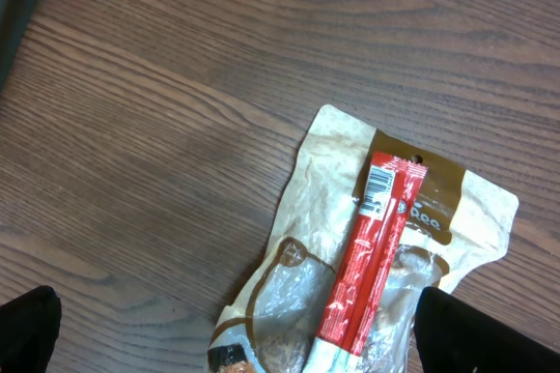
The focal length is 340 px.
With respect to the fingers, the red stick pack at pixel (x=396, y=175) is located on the right.
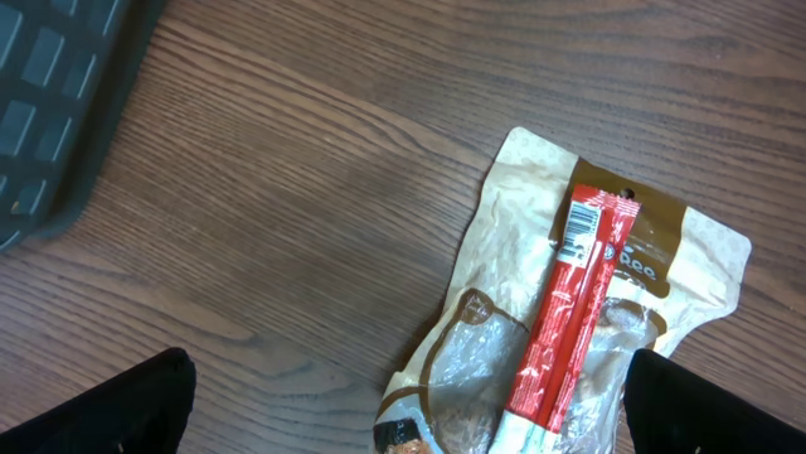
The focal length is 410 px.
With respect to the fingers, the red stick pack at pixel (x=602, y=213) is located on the right.
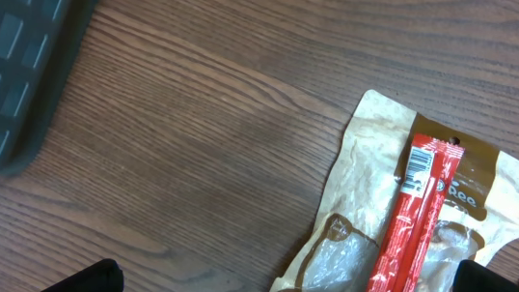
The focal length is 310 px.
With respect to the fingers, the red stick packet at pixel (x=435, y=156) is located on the right.
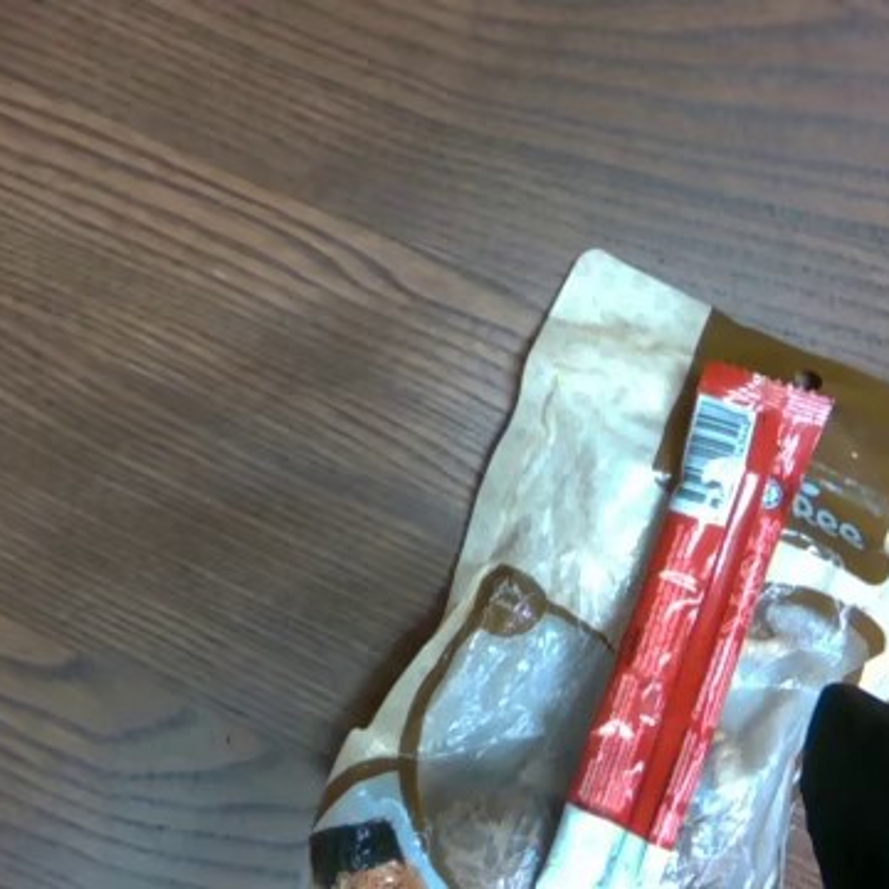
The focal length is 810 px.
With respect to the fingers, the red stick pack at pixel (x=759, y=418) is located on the right.
